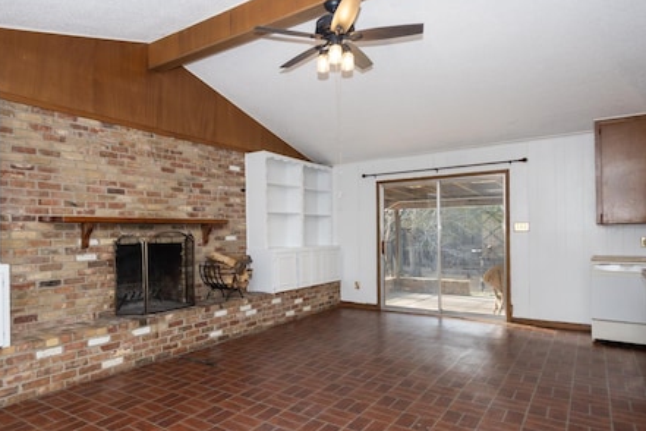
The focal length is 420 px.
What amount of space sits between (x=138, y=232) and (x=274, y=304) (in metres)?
2.20

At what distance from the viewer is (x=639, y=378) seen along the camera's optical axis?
393cm

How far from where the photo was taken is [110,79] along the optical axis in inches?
157

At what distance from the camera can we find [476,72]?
453cm

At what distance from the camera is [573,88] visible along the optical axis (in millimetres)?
4756

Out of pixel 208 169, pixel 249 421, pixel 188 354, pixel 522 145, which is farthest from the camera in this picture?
pixel 522 145

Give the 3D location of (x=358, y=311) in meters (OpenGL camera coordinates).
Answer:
(0.53, -1.57, -6.82)

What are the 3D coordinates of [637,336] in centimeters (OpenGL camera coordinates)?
(337, -132, -493)

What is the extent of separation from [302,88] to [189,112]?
1.38 meters

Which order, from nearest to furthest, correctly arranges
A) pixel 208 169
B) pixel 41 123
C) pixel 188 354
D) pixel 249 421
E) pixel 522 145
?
pixel 249 421, pixel 41 123, pixel 188 354, pixel 208 169, pixel 522 145

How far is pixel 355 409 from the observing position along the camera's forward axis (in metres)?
3.07

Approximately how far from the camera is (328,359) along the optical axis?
4224 mm

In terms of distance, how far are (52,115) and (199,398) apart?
279cm

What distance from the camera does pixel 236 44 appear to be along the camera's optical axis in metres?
3.88

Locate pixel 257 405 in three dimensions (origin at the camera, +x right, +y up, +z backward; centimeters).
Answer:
(-51, -144, -307)

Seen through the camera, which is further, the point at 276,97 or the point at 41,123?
the point at 276,97

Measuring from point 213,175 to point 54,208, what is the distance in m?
2.05

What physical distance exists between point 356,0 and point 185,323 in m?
3.40

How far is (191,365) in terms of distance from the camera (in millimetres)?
3912

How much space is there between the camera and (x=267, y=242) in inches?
225

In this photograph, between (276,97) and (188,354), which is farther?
(276,97)

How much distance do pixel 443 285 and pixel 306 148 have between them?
9.82 feet

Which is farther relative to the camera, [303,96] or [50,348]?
[303,96]
